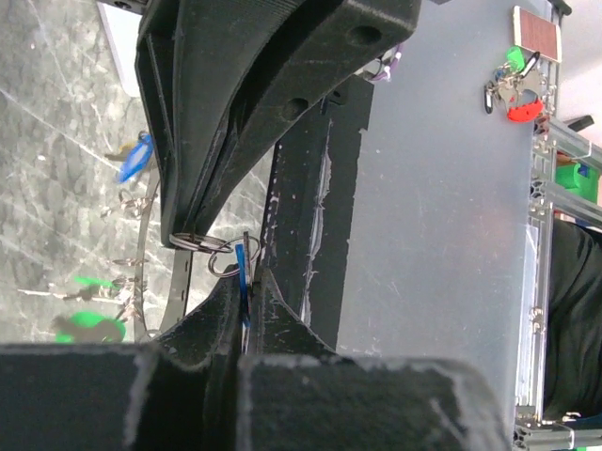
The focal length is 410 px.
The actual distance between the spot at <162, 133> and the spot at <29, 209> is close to 9.8 in.
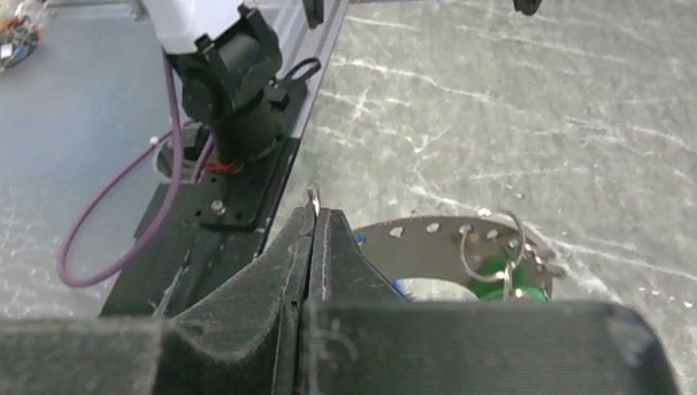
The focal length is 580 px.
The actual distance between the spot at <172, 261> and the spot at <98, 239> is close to 3.4 in.
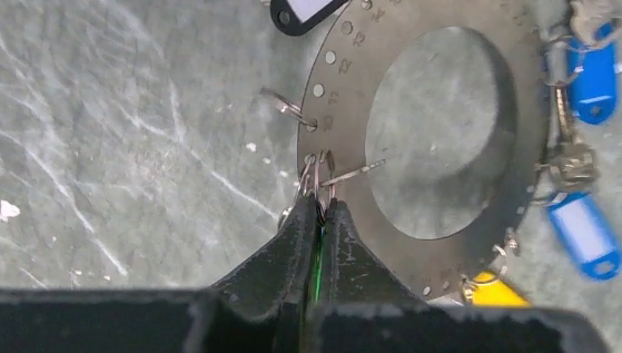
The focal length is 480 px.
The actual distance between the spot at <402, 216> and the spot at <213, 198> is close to 3.9 in.
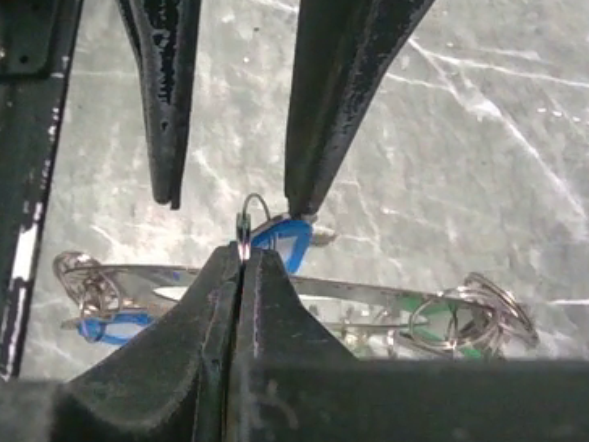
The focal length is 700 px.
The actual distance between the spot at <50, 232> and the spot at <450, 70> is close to 10.2 in.
